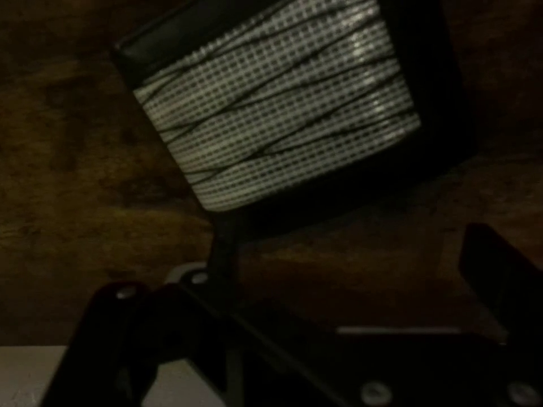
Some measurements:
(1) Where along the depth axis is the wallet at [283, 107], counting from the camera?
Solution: I'd estimate 14.3cm.
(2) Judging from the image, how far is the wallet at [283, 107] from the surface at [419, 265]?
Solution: Just about 10.8cm.
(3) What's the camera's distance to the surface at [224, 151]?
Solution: Roughly 15.5cm.
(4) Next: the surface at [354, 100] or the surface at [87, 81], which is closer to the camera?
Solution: The closer one is the surface at [354, 100].
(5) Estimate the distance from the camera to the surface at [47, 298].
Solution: The surface at [47, 298] sits about 25.9cm away.
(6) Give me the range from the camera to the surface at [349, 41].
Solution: It's about 13.3cm away.
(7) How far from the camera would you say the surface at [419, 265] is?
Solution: About 19.9cm from the camera.
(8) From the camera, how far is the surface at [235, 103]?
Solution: That's 14.7cm.
